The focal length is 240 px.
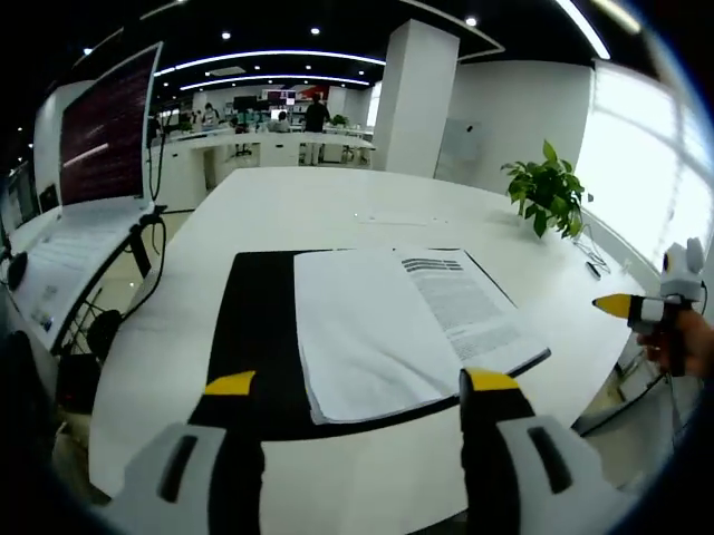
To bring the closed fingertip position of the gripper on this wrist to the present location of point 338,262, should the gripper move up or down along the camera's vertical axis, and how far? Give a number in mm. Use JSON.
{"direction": "up", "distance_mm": 67}

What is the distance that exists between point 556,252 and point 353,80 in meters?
6.901

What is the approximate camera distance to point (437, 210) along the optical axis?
0.737 metres

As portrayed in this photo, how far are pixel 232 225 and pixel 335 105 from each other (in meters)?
6.877

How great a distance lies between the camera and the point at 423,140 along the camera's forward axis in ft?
8.500

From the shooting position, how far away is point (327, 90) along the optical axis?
5273 mm

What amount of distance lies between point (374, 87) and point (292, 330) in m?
7.309

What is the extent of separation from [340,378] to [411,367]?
8.1 cm

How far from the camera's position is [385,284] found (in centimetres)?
36.6

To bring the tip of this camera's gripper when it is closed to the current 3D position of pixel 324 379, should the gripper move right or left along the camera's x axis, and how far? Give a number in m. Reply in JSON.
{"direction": "left", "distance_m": 0.041}

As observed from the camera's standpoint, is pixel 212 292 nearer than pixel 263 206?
Yes

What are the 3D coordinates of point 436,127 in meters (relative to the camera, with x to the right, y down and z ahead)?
(0.988, -1.795, 2.512)

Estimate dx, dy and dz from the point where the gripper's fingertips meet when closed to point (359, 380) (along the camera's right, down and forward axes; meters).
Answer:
(-0.003, 0.062, 0.116)

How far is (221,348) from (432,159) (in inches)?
125.75

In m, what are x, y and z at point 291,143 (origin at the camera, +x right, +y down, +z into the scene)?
(-0.656, -1.206, 1.985)

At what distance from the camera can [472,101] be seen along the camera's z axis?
2.538m

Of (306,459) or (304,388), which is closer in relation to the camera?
(306,459)

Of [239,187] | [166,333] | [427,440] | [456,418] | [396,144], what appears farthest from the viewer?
[396,144]

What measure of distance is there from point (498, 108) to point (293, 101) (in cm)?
383.9

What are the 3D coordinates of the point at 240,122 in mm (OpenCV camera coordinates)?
(-2661, -3257, 4021)

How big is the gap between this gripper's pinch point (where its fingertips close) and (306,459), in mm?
132

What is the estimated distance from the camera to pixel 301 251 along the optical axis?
0.424 meters

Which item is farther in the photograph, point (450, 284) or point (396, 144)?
point (396, 144)

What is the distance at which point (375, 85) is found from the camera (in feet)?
17.178

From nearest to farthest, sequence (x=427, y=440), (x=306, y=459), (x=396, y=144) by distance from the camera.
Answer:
(x=306, y=459)
(x=427, y=440)
(x=396, y=144)

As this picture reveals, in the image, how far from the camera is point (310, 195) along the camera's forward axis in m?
0.676

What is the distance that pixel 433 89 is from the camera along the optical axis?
2158mm
